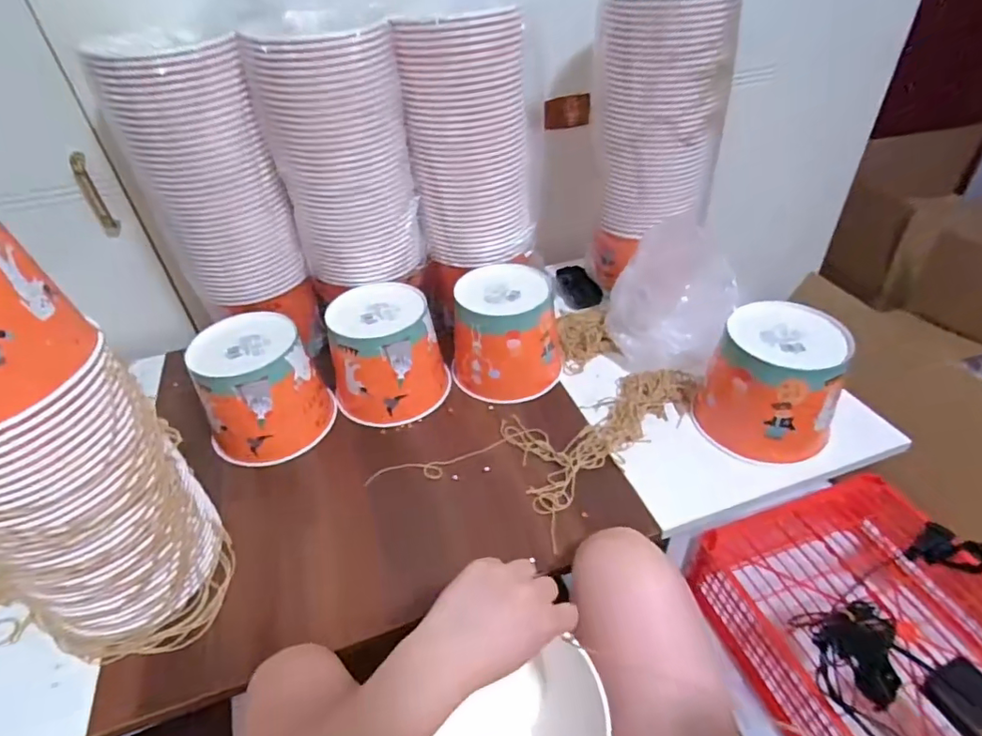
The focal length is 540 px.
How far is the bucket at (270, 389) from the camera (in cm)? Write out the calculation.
Edge pixels: (234, 315), (285, 462)
Real span ≈ 20.0 cm
Span in pixels = √((285 - 234)² + (462 - 315)²) = 156 px
Depth = focal length × real span / span in pixels = 540 × 20.0 / 156 = 69.2 cm
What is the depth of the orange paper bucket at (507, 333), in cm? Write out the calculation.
Edge pixels: (507, 263), (507, 403)
Real span ≈ 19.8 cm
Span in pixels = 403 - 263 = 140 px
Depth = focal length × real span / span in pixels = 540 × 19.8 / 140 = 76.4 cm
